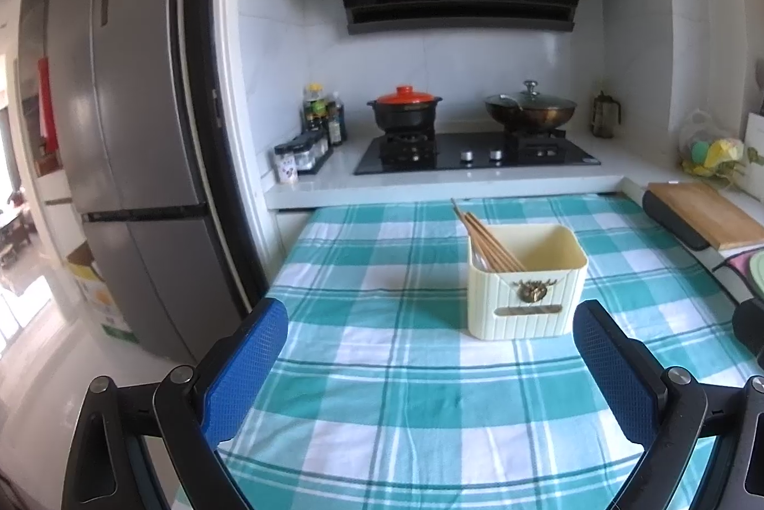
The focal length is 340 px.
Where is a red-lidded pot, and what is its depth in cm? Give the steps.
Location: (401, 111)
Endpoints: (373, 109), (435, 107)
Apparent size = √((435 − 373)² + (109 − 107)²) = 62 px
Real size ≈ 20.5 cm
Depth = focal length × real size / apparent size = 340 × 20.5 / 62 = 112.4 cm
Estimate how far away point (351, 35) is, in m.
1.247
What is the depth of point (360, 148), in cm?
124.4
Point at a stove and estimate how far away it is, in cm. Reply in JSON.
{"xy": [404, 151], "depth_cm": 110.1}
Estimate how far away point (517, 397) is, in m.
0.375
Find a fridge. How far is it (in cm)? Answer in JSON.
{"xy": [165, 238], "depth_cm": 88.8}
